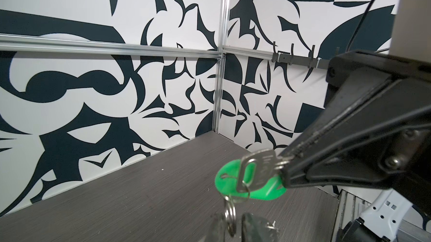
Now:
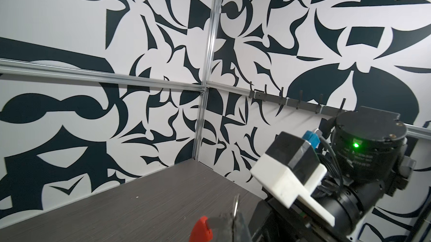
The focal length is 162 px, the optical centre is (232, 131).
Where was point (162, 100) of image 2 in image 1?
[177, 70]
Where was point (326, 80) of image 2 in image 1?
[373, 29]
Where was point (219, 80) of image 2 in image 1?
[237, 44]
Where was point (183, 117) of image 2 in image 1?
[200, 89]
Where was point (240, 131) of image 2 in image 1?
[262, 101]
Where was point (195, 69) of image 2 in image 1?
[210, 32]
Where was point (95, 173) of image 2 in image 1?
[121, 147]
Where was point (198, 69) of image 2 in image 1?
[213, 32]
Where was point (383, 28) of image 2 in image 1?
out of view
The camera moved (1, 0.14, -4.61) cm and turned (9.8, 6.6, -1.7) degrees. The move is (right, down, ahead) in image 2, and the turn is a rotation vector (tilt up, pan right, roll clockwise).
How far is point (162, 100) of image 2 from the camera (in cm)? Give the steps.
Match in image 1: (177, 70)
Lens distortion: small, but non-square pixels can throw off triangulation
Depth by eye ≈ 77.3 cm
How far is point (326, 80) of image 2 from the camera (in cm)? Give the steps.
Match in image 1: (373, 29)
Lens distortion: small, but non-square pixels can throw off triangulation
Depth by eye ≈ 64.7 cm
